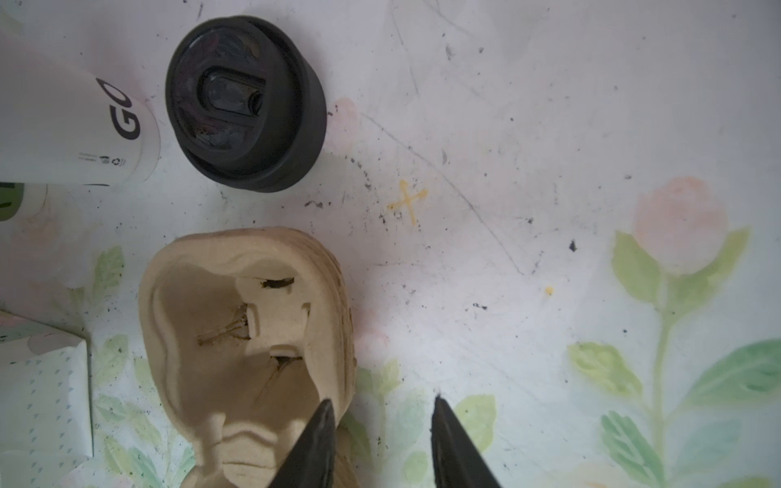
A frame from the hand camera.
[request] Turn the picture upside down. Is the small white paper cup @ <63, 118> now to the left or right of the yellow hand-drawn cross @ <408, 202>? Return JSON.
[reply] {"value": "right"}
[request] Which way do you tap the small white paper cup @ <63, 118>, right or left in this view, to close the gap between it and the yellow hand-drawn cross @ <408, 202>? Return JSON.
[reply] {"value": "right"}
[request] If this image were a map with north pointing down, which of the small white paper cup @ <63, 118> or the yellow hand-drawn cross @ <408, 202> would lie further north? Return JSON.
[reply] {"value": "the yellow hand-drawn cross"}
